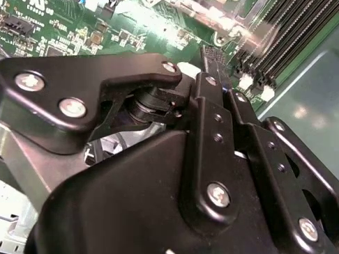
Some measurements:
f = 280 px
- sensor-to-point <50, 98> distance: 0.073 m.
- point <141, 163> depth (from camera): 0.074 m.
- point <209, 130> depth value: 0.090 m.
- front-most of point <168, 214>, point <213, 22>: Point <168, 214>.
